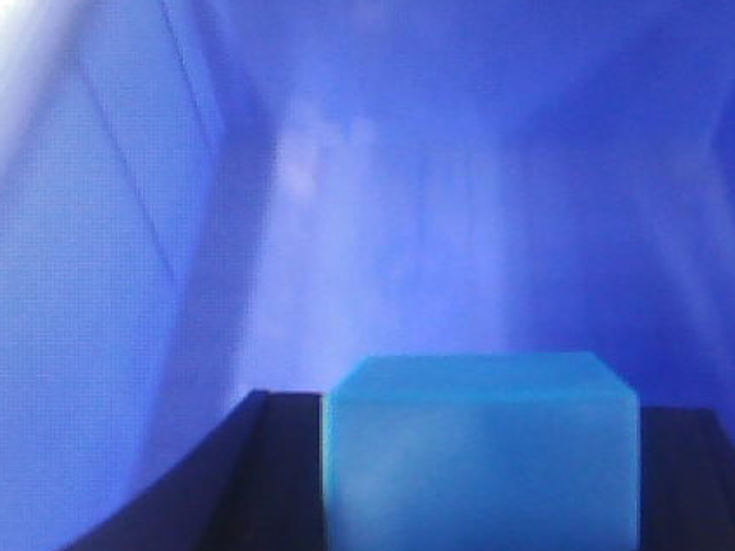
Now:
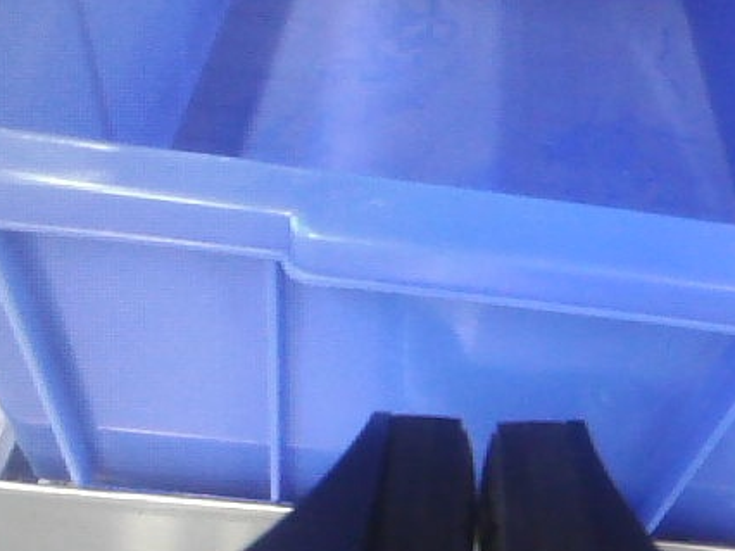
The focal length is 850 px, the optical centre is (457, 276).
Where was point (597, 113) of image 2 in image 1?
[629, 354]
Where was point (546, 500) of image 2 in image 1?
on the gripper
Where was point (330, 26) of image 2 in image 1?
[308, 279]
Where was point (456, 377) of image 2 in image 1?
out of view
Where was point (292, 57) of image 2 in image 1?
[265, 339]
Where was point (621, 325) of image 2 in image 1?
out of view
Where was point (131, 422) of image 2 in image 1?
out of view
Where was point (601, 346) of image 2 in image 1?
out of view
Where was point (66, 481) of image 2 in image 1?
out of view
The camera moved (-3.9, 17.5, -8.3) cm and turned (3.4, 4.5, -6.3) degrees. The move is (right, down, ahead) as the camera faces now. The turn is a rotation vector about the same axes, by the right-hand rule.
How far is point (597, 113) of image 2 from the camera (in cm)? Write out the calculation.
Match in image 1: (629, 354)
Lens distortion: small
Corrected for the turn = (629, 354) rotated by (-3.4, -4.5, 6.3) degrees = (549, 419)
Shift in y = 419 - 113 = 306 px
Pixels from centre = 419 - 276 = 143 px
Depth = (focal length * move down - pixels from centre * move ahead) / shift = (850 * 17.5 - 143 * (-8.3)) / 306 = (14875 - (-1186.9)) / 306 = 16061.9 / 306 = 52.5 cm
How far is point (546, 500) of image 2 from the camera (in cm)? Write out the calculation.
Match in image 1: it moves with the camera, so can't triangulate
Depth by eye: about 9.8 cm
